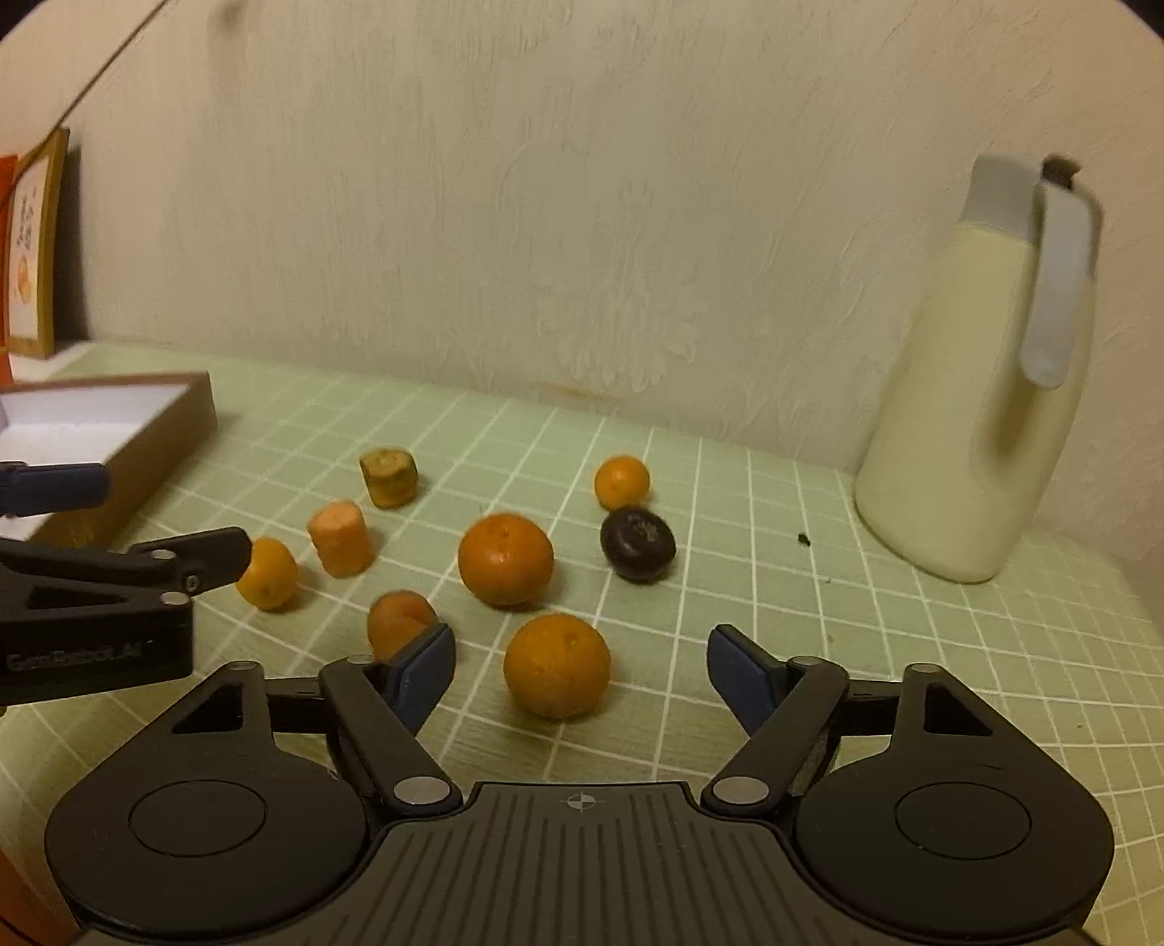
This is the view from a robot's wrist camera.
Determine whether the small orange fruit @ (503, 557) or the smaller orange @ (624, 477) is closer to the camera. The small orange fruit is closer.
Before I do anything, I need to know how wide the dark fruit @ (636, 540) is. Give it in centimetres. I'd put it at 3.5 centimetres.
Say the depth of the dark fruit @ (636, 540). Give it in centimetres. Maybe 27.0 centimetres.
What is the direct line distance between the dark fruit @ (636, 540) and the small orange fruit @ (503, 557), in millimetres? About 71 millimetres apart.
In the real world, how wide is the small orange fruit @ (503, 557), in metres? Around 0.043 metres, I'd say.
